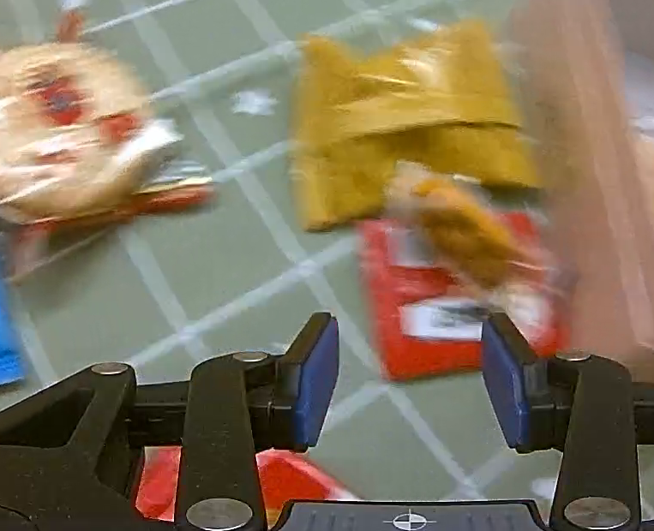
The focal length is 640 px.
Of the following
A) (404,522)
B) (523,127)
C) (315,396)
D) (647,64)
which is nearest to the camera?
(404,522)

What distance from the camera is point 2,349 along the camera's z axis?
0.617 feet

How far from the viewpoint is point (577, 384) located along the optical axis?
94 mm

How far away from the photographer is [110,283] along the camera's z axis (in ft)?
0.71

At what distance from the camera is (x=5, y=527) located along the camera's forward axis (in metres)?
0.06

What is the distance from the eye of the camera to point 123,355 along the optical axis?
0.681 ft

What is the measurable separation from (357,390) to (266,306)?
43mm

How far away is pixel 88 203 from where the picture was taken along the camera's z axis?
0.672ft

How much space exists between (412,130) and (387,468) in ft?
0.41

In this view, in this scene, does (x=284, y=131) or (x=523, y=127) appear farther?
(x=523, y=127)

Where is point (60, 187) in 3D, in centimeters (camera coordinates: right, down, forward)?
(-9.0, -2.4, 20.0)

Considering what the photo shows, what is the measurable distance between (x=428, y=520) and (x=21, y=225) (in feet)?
0.65

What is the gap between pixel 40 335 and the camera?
0.20 meters

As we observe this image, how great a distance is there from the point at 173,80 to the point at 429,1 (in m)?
0.14

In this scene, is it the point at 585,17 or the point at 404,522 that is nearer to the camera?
the point at 404,522

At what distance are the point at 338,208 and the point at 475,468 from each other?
10.8 cm

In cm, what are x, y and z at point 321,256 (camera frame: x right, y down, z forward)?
(-0.2, -0.3, 23.7)

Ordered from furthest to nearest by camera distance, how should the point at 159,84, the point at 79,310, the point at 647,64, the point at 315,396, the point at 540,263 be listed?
1. the point at 647,64
2. the point at 159,84
3. the point at 540,263
4. the point at 79,310
5. the point at 315,396

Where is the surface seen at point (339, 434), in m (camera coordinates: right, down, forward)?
(0.003, 0.057, 0.212)

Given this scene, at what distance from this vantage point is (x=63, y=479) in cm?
6.9

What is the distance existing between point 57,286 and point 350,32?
6.85 inches

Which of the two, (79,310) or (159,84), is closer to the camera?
(79,310)

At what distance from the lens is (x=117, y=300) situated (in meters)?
0.21
